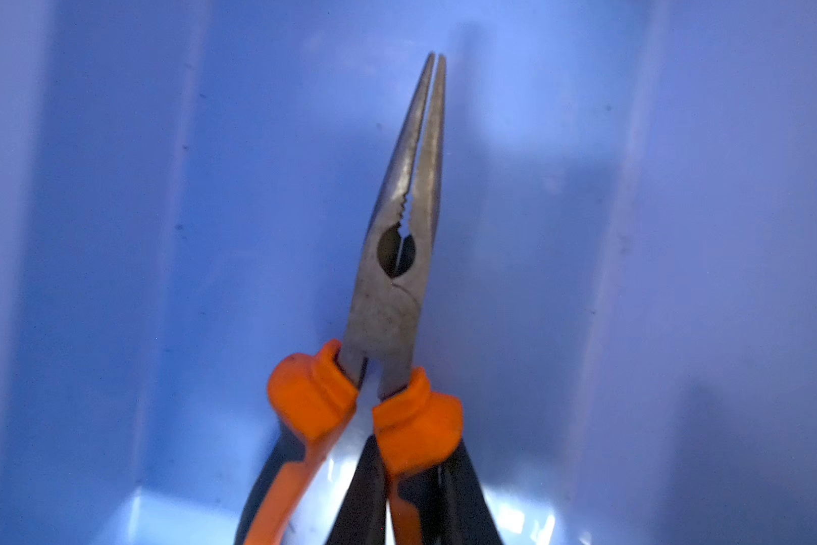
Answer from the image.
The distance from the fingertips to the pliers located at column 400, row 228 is six centimetres.
